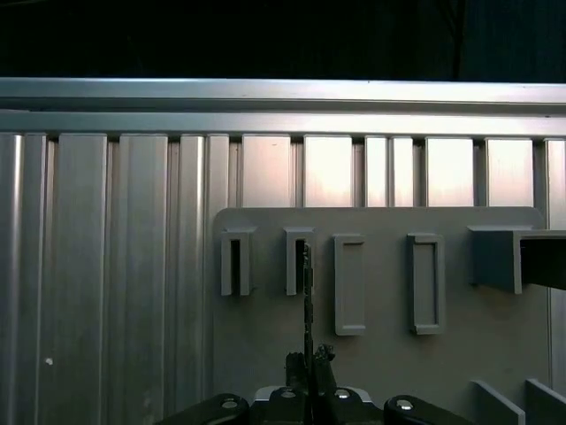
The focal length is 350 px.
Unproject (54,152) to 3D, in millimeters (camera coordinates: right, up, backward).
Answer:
(-148, 42, -227)

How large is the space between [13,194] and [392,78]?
3.293 feet

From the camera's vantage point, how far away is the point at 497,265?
0.631 feet

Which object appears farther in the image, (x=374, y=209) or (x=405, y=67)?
(x=405, y=67)

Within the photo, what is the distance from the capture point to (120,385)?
0.22 metres

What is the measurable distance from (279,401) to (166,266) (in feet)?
0.44

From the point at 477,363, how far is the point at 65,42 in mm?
1226

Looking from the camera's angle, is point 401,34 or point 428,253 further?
point 401,34

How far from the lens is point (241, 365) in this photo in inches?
8.45

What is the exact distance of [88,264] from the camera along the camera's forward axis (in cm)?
22.0

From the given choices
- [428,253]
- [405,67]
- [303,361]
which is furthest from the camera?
[405,67]

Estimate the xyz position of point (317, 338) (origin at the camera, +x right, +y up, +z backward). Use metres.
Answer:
(0.022, -0.074, -0.213)

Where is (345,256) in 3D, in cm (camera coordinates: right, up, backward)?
(3.7, -2.3, -20.7)

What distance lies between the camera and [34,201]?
223mm

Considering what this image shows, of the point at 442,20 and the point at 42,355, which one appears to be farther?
the point at 442,20

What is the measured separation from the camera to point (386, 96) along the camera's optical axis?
22.4 centimetres

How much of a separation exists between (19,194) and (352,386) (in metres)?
0.24

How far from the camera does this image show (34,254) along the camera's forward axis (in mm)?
220

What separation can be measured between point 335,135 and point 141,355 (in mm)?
186

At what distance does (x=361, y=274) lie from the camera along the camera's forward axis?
208 mm

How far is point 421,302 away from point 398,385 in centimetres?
5.5

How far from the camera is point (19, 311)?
0.22 metres

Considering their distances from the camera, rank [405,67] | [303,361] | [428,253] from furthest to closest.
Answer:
1. [405,67]
2. [428,253]
3. [303,361]
